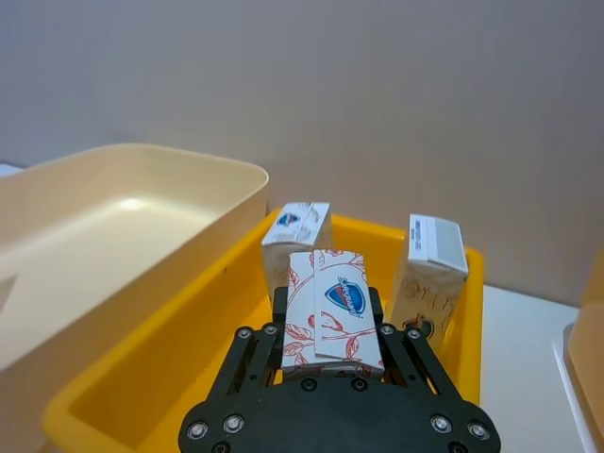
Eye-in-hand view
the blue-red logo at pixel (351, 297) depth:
15 cm
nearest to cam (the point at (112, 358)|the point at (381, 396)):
the point at (381, 396)
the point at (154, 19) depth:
39 cm
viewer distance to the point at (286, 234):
23 cm
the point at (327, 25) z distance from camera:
32 cm
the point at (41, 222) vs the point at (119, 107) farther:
the point at (119, 107)
